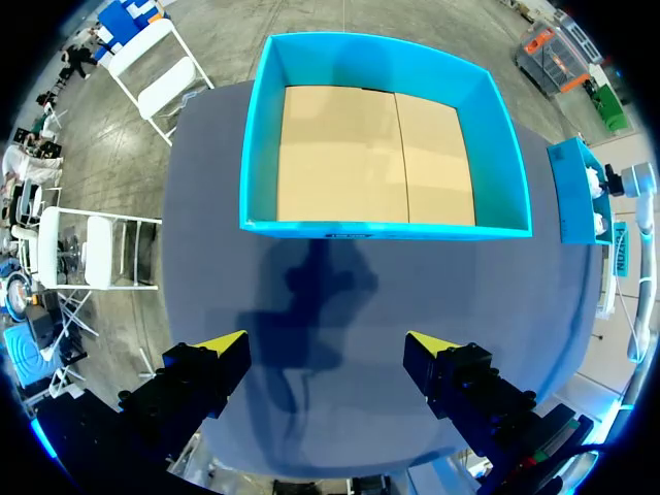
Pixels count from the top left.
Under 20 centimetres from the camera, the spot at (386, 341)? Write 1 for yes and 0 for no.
0

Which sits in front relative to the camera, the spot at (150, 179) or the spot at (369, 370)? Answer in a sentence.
Between the spot at (150, 179) and the spot at (369, 370), the one more in the foreground is the spot at (369, 370).

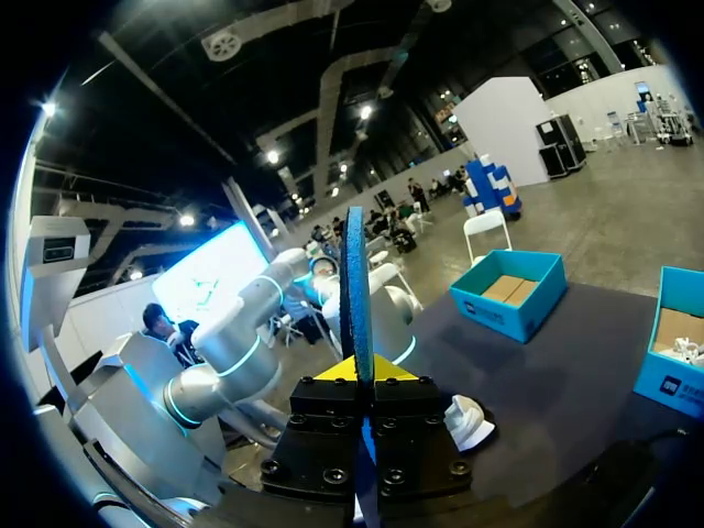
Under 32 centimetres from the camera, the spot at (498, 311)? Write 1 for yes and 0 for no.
0

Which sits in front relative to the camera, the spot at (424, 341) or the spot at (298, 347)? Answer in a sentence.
Between the spot at (424, 341) and the spot at (298, 347), the one more in the foreground is the spot at (424, 341).

